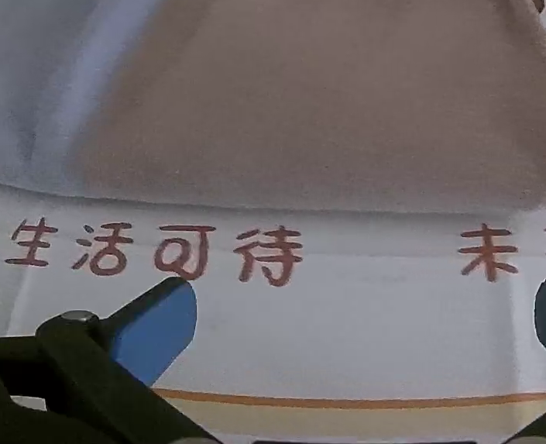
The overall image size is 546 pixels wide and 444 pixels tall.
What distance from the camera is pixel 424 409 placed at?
190mm

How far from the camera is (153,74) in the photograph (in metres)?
0.278

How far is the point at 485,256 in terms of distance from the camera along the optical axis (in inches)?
8.66

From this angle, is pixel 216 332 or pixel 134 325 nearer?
pixel 134 325

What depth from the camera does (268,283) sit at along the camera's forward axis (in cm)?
22.6

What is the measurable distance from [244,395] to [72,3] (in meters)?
0.257

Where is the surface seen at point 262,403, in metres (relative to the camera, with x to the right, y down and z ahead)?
(-0.005, 0.064, 0.198)

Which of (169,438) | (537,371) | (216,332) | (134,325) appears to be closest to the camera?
(169,438)

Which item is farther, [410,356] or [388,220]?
[388,220]

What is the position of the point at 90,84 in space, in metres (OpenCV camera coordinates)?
(-0.095, -0.067, 0.281)

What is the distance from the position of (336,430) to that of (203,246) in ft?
0.303

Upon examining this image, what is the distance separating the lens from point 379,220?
23.5 cm

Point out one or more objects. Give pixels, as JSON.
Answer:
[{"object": "folded cloth", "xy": [242, 71]}]

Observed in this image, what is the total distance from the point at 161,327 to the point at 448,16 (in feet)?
0.767

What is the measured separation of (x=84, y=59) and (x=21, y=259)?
0.113 meters

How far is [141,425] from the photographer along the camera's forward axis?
6.8cm

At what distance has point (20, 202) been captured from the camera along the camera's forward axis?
263 millimetres

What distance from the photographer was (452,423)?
0.186 meters
